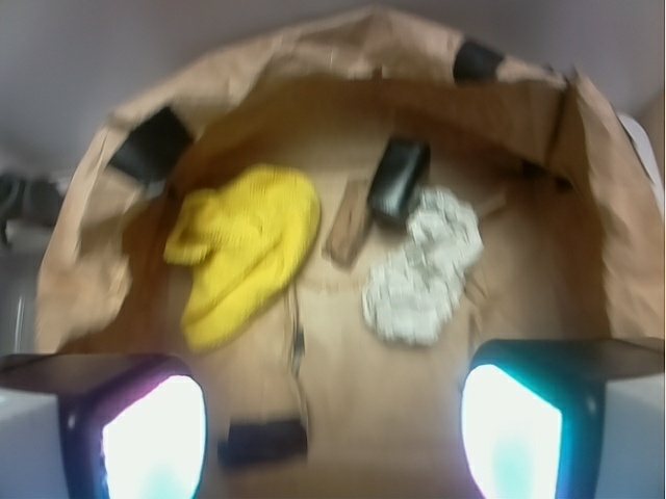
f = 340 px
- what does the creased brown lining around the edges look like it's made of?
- paper
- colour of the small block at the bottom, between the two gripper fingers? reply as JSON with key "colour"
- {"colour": "black"}
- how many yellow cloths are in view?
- one
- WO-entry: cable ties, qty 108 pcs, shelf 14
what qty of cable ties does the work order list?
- 108 pcs
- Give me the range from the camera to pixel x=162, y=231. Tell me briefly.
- Approximately 187 millimeters.
